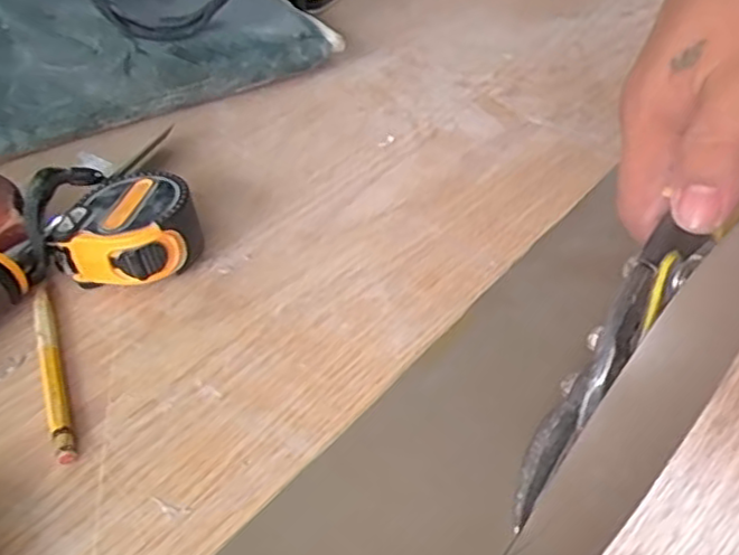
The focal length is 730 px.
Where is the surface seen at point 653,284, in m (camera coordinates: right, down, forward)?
(0.104, 0.003, 0.269)

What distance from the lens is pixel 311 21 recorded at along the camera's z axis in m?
0.52

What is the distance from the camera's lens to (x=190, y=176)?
43.8 cm

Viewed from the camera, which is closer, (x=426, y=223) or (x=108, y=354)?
(x=108, y=354)

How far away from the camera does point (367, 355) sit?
327mm

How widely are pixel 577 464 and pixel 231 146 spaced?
0.30 m

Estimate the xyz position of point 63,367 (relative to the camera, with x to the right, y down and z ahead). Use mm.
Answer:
(-135, 40, 324)

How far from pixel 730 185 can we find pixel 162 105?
350mm

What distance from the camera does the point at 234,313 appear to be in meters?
0.35

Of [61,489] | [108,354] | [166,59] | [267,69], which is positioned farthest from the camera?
[267,69]

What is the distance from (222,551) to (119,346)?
12.0 centimetres

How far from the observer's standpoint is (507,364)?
31.5cm

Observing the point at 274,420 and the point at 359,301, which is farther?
the point at 359,301

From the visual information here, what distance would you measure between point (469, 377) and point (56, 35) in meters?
0.30

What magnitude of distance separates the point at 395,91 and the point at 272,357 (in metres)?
0.26

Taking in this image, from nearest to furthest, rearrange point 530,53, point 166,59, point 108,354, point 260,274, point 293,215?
point 108,354
point 260,274
point 293,215
point 166,59
point 530,53

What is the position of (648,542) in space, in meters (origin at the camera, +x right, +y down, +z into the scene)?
(0.060, 0.057, 0.157)

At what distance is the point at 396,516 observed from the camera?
10.54 inches

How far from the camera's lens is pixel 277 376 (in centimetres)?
31.9

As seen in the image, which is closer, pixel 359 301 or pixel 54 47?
pixel 359 301

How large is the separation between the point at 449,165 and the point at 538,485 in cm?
23.2

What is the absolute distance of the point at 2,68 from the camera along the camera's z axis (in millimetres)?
421

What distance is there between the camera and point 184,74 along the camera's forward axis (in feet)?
1.53
